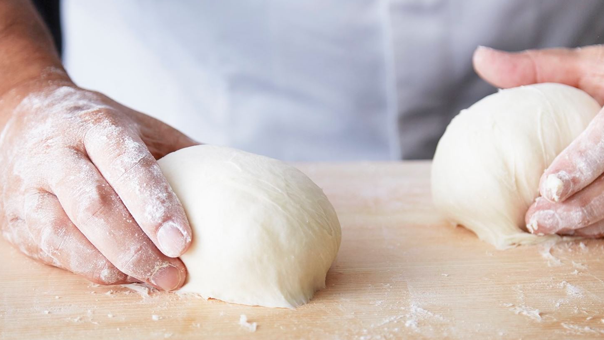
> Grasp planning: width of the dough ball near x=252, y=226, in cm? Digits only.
12.0
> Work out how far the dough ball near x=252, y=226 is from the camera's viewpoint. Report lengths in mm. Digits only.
571
